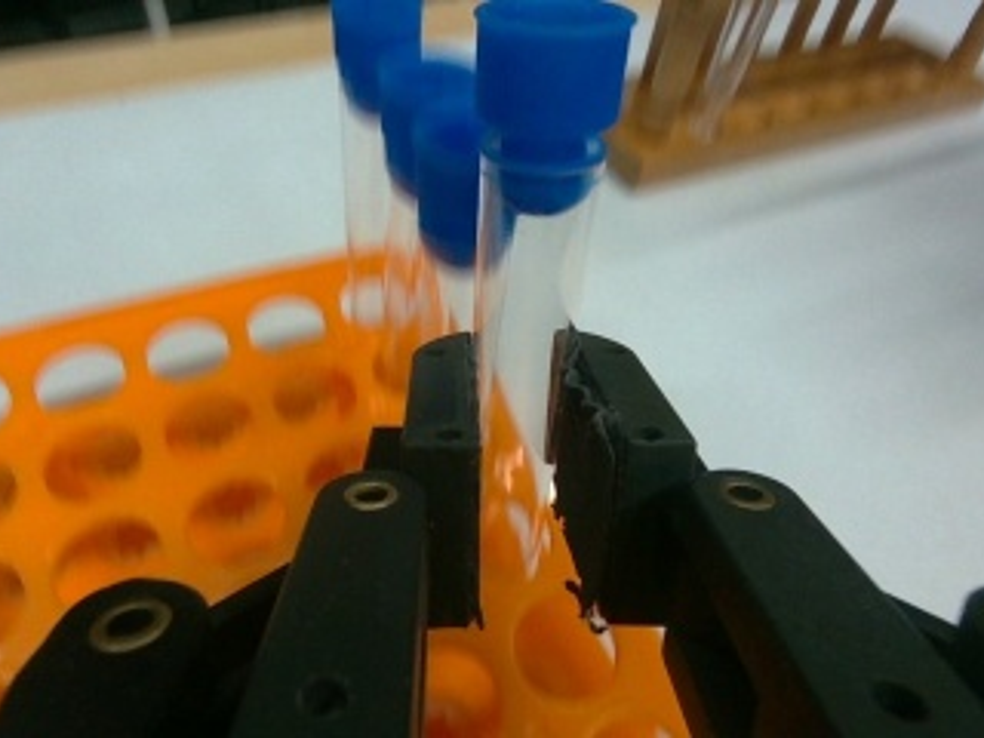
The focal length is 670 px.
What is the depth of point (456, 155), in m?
0.075
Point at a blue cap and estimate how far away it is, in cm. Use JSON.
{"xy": [447, 127], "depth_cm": 7.8}
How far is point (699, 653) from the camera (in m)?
0.072
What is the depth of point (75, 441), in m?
0.134
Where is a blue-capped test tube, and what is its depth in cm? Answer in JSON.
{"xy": [551, 44], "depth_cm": 6.0}
